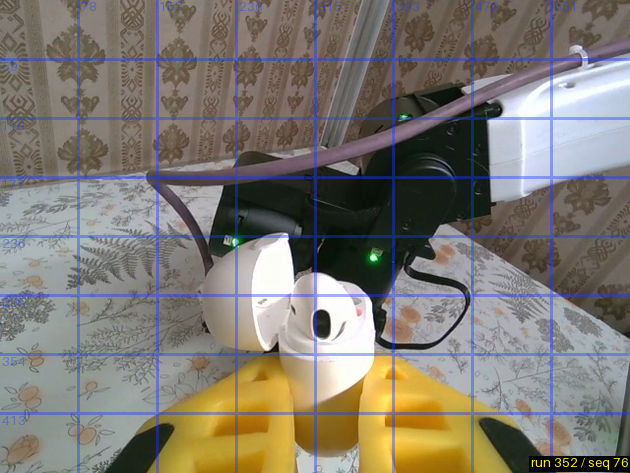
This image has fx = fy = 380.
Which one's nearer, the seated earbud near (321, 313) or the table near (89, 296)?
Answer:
seated earbud
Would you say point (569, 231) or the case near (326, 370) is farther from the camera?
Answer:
point (569, 231)
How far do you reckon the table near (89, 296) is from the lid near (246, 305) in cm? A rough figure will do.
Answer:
39
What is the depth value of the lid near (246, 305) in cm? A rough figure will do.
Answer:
7
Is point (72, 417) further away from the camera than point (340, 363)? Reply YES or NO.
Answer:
YES.
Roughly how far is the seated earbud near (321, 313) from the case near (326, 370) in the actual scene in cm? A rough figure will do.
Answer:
1
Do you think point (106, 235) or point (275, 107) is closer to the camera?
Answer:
point (106, 235)
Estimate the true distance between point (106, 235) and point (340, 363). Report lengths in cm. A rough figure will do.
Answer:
48
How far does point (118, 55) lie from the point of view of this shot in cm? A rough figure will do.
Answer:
53
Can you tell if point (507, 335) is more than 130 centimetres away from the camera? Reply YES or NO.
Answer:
NO.
